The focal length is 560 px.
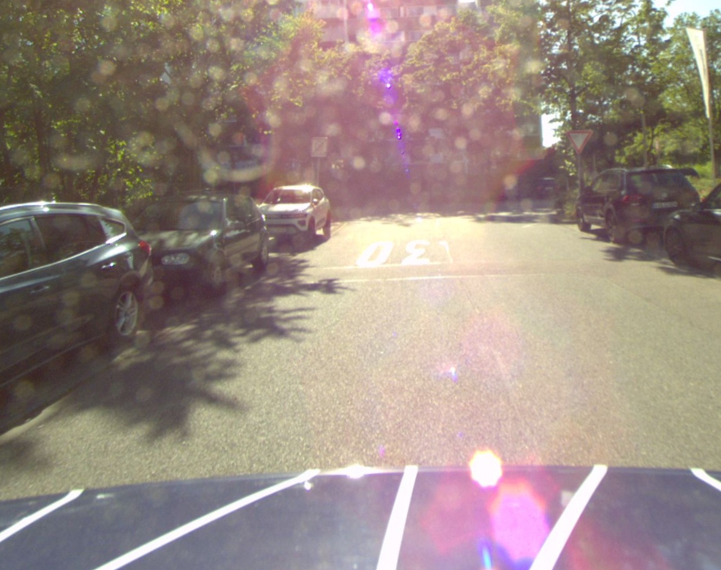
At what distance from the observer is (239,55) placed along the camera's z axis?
628 inches

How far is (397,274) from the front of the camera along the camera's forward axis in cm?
1007

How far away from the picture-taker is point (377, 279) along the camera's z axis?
9693mm

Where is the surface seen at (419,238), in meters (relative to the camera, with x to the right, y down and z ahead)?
(1.69, -1.30, 15.48)

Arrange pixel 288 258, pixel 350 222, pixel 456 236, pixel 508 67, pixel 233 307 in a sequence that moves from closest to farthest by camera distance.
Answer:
1. pixel 233 307
2. pixel 288 258
3. pixel 456 236
4. pixel 508 67
5. pixel 350 222

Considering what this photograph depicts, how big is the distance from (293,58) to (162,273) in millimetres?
11338

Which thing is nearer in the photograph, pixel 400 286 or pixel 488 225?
pixel 400 286

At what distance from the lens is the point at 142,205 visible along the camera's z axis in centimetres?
1770

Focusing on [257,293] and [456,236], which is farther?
[456,236]

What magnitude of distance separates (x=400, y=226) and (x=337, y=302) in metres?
11.7

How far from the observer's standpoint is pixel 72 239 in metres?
5.43

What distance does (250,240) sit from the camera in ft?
32.2

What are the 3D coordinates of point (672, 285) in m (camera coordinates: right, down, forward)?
(4.64, 0.01, 7.98)

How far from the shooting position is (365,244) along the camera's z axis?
48.9 ft

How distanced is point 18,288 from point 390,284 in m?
5.49

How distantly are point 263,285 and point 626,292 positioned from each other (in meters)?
5.83

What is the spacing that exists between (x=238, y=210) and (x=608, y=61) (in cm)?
1204

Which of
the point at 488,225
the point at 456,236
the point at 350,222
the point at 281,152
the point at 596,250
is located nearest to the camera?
the point at 596,250

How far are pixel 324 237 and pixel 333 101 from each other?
65.1ft

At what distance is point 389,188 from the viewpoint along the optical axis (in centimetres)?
4666

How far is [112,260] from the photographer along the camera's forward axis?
5924 millimetres

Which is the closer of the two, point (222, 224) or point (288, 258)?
point (222, 224)

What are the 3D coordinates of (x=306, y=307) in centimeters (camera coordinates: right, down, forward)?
(-71, 28, 798)
